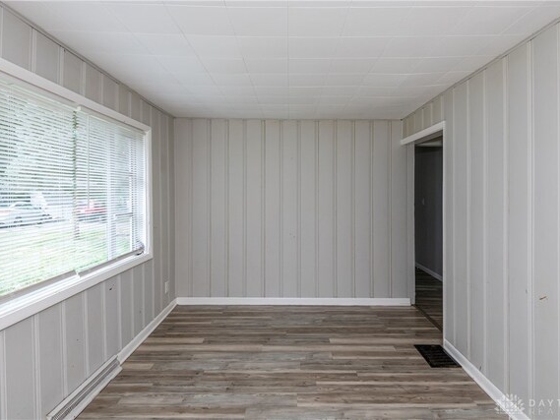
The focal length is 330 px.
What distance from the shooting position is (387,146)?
441 centimetres

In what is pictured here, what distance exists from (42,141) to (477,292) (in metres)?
3.32

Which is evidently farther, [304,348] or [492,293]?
[304,348]

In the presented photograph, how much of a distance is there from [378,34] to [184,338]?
10.7ft

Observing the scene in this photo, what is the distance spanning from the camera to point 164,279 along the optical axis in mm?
4125

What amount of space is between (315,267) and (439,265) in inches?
103

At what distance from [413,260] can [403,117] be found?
1.92 m

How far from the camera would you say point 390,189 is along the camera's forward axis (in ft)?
14.5

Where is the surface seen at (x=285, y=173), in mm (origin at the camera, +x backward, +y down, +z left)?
(-4449, -492, -83)

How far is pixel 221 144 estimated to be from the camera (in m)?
4.46

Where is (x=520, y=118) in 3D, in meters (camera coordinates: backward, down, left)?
(-2.11, -0.60, -1.58)

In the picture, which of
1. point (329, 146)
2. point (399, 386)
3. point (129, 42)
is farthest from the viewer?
point (329, 146)

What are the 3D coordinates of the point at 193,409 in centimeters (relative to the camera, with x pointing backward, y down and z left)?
(-232, 140, 60)

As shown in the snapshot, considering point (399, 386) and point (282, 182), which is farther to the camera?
point (282, 182)

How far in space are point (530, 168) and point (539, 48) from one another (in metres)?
0.72

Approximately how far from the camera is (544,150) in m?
1.91

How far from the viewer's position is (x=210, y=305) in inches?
177

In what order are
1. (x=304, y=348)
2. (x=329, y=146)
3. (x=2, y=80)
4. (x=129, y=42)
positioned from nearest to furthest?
(x=2, y=80) < (x=129, y=42) < (x=304, y=348) < (x=329, y=146)

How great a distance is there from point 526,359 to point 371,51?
7.46ft

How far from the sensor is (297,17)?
181 cm

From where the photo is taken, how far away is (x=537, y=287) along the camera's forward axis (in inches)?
77.8

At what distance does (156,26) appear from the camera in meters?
1.94

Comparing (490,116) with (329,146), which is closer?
(490,116)
